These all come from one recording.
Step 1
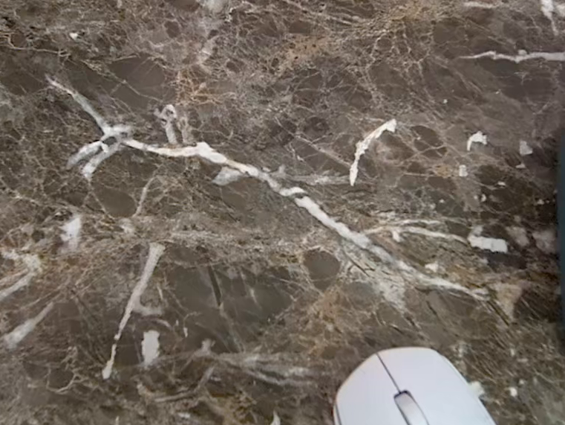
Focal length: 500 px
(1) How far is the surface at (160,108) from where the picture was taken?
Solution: around 24.3 cm
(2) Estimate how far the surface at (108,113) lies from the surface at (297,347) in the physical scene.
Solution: around 13.7 cm
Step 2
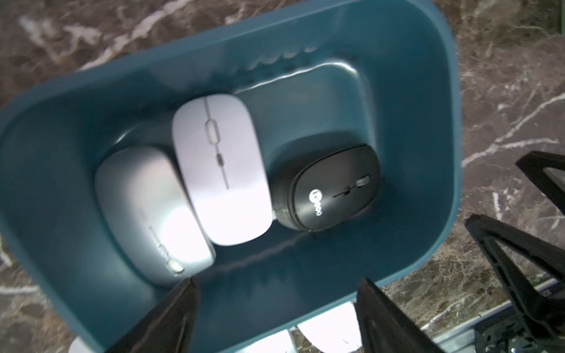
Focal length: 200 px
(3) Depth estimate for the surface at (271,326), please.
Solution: around 13.7 cm
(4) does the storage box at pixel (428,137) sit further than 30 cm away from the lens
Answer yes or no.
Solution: no
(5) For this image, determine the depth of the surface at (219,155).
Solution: around 13.6 cm
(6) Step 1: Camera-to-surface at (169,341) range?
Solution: around 20.9 cm
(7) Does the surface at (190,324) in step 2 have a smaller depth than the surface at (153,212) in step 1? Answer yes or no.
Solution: yes
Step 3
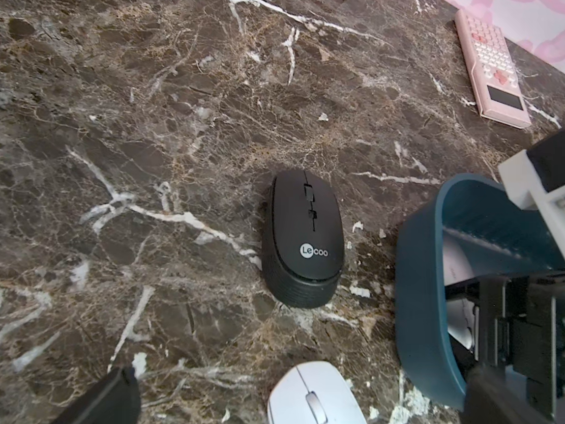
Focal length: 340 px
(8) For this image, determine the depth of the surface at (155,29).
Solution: around 28.3 cm
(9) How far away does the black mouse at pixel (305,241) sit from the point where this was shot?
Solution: around 23.2 cm
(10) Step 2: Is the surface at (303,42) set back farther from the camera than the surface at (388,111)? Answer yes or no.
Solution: no
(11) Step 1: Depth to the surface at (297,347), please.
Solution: around 21.4 cm
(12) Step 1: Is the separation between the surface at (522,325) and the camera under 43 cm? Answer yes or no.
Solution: yes
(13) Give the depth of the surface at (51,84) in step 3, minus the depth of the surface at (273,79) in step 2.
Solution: 8.8 cm
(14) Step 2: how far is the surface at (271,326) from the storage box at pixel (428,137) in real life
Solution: around 16.0 cm
